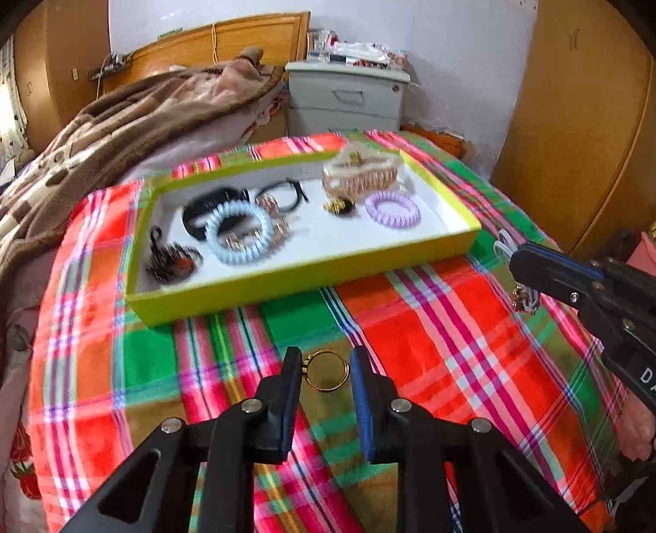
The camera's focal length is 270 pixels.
Measured from the camera, the spot at pixel (473, 121) is 106.1 cm away.
The plaid cloth located at (437, 334) and the yellow-green cardboard tray located at (311, 274) are 9.5 cm apart.
In this image, the depth of the yellow-green cardboard tray located at (311, 274) is roughly 17.0 cm.
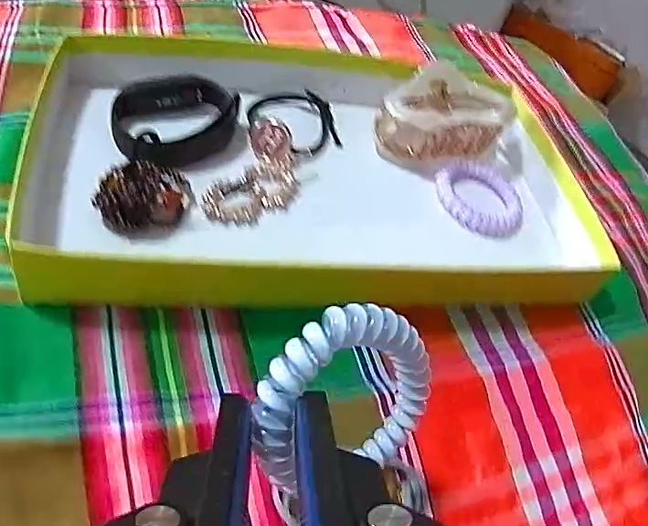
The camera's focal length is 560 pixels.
Measured from the camera, the spot at pixel (207, 321) is 21.5 cm away.
The yellow-green tray located at (297, 281) and the spot at pixel (207, 321) are 3.9 cm apart.
In this image, the depth of the yellow-green tray located at (297, 281) is roughly 21.2 cm.
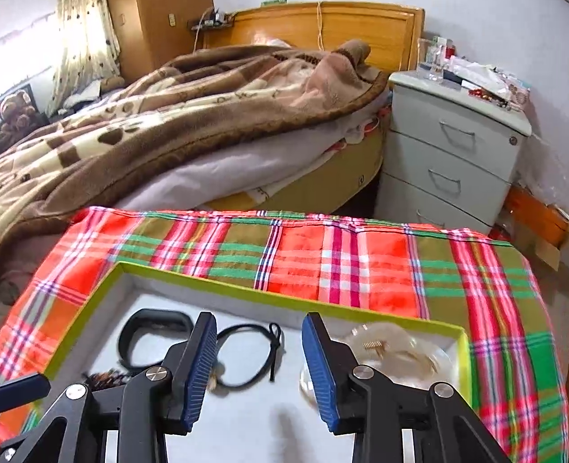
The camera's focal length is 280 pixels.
Measured from the camera, the round pendant located at (254, 354) is 17.7 cm away.
The black wristband located at (152, 336) and the round pendant located at (254, 354) are 8.3 cm apart.
In this image, the depth of the white nightstand located at (452, 160) is roughly 62.5 cm.
